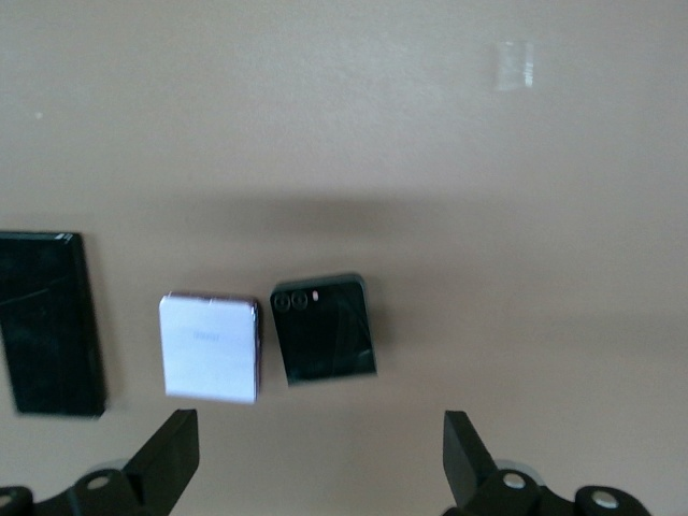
Measure how far the phone at (320, 312) is from the gripper's fingertips. Use centimeters. Roughly is fine. Leave out the unit.
Answer:
15
